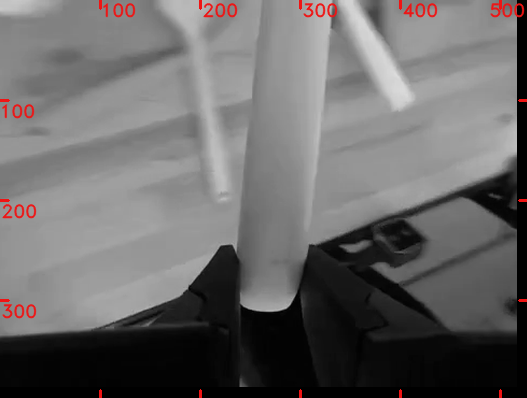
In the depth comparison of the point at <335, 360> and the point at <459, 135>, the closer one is the point at <335, 360>.
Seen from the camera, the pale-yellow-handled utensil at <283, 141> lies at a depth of 3.4 inches.
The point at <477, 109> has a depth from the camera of 15.3 inches.
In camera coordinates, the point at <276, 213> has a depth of 3.4 inches.
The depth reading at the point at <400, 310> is 2.6 inches.
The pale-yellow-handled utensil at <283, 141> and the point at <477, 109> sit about 15.3 inches from each other.
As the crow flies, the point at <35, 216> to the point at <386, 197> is 13.5 inches.
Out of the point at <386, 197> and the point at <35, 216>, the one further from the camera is the point at <386, 197>.
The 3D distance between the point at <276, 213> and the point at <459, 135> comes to 15.3 inches.
